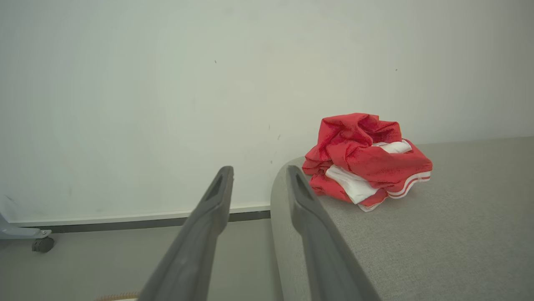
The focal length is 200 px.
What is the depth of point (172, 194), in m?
0.753
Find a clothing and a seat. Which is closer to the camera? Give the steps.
Clothing: pixel (363, 159), depth: about 30.7 cm
Seat: pixel (438, 243), depth: about 26.2 cm
Comparison: 26.2 < 30.7
Answer: seat
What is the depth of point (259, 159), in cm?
71.6
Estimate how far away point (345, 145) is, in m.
0.329
